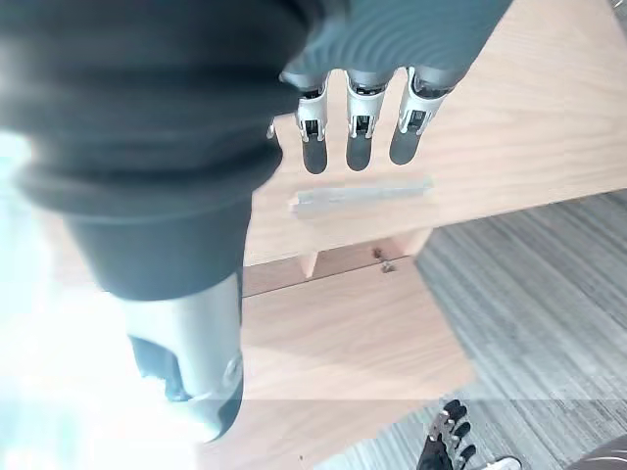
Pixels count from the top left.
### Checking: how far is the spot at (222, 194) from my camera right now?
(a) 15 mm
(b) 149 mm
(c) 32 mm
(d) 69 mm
(d)

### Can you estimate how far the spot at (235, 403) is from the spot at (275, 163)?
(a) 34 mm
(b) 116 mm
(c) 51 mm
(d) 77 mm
(b)

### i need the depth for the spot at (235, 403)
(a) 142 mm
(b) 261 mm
(a)

